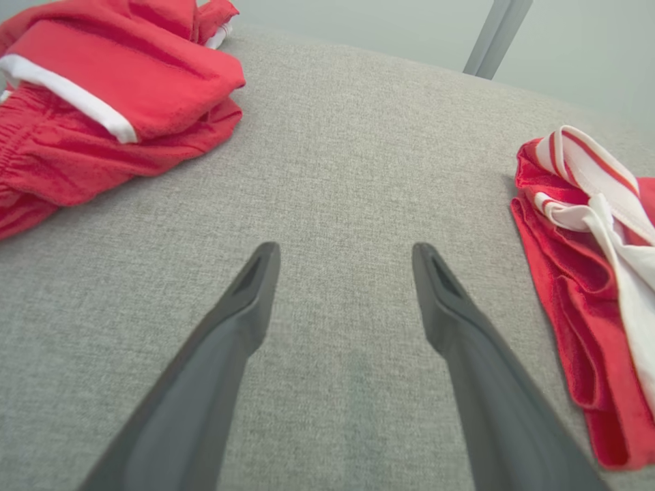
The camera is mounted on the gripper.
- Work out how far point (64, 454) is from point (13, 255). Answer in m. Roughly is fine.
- 0.09 m
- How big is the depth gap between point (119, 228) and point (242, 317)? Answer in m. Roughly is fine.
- 0.08 m
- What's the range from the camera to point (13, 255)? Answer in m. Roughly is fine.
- 0.14 m
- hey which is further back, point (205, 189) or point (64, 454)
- Point (205, 189)
